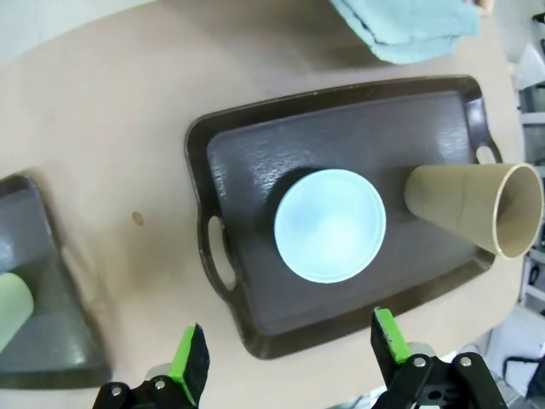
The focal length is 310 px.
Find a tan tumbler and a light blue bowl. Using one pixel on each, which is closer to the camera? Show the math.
Tan tumbler: pixel (477, 209), depth: about 23.1 cm
Light blue bowl: pixel (329, 225), depth: about 32.0 cm
Depths: 23.1 < 32.0
Closer: tan tumbler
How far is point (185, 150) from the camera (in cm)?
30.8
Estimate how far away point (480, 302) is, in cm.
43.0
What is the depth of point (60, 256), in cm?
29.6
